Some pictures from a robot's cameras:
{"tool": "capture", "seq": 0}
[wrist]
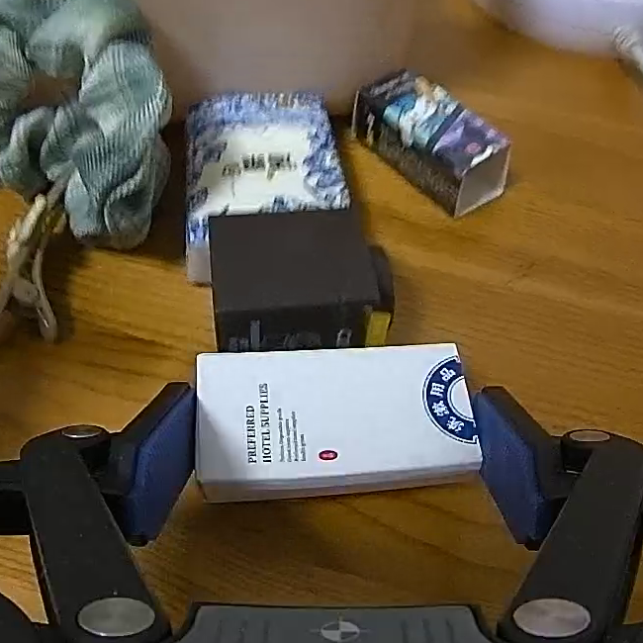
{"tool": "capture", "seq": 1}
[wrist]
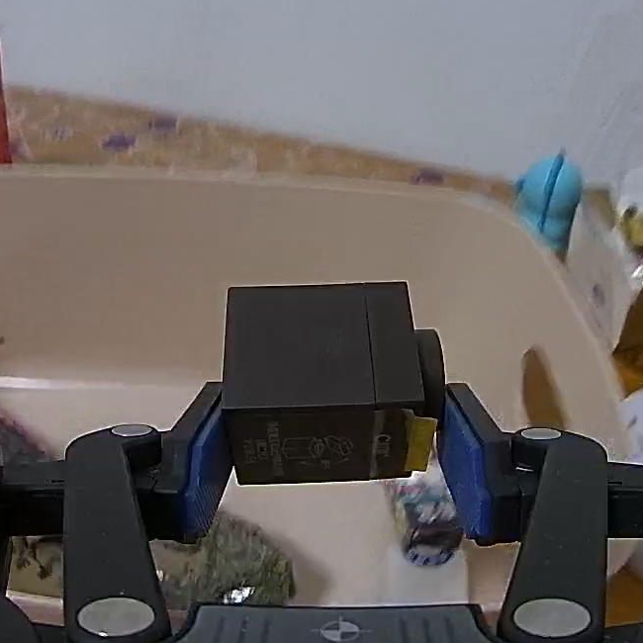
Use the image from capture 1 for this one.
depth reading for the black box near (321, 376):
13.0 cm.
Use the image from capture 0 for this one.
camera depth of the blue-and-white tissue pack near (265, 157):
21.9 cm.
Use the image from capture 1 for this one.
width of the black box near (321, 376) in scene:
4.0 cm.
